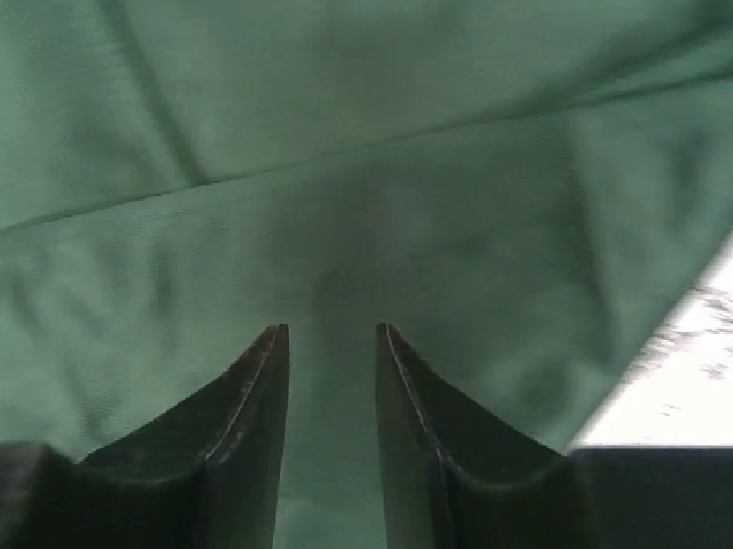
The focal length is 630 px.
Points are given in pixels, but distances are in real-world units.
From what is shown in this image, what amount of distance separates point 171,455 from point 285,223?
0.109 metres

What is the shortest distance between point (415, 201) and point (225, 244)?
2.19 inches

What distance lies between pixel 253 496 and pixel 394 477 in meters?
0.022

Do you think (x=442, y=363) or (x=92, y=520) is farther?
(x=442, y=363)

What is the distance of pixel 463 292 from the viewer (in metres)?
0.180

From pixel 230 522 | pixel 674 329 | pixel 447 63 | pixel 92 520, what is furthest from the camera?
pixel 674 329

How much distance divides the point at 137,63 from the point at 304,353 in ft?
0.308

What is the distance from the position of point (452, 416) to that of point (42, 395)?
0.531 feet

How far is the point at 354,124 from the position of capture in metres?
0.169

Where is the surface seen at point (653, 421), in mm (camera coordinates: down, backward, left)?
(44, -195, -87)

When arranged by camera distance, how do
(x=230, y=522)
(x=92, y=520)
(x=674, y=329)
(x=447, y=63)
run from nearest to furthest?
(x=92, y=520) → (x=230, y=522) → (x=447, y=63) → (x=674, y=329)

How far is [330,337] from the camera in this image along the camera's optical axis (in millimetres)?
187

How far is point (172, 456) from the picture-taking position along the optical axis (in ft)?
0.242

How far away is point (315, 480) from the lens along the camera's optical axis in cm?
18.9

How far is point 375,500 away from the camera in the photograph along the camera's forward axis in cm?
19.0

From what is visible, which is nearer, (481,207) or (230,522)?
(230,522)

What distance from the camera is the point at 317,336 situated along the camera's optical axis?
0.612 ft

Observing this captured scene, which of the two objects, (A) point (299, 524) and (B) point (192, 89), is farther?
(A) point (299, 524)

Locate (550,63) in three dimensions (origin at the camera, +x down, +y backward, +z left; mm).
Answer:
(-54, -162, -47)

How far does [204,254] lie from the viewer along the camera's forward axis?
0.182 meters

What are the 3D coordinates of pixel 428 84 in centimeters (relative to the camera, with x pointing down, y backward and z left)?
(-5.0, -16.5, -1.6)

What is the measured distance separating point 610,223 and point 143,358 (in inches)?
5.59

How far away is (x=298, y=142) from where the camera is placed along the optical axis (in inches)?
6.73
